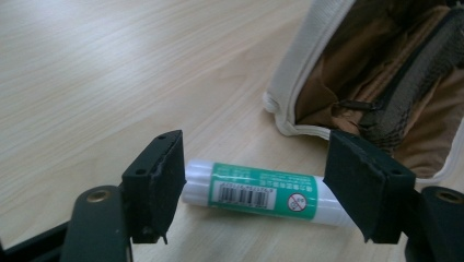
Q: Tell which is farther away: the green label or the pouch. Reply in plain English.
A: The pouch, I'd say.
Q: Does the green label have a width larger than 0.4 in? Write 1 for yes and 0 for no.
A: 1
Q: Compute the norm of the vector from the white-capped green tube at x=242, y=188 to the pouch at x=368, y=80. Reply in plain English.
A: roughly 4.6 in
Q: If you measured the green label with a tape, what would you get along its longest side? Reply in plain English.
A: Around 2.3 in long.
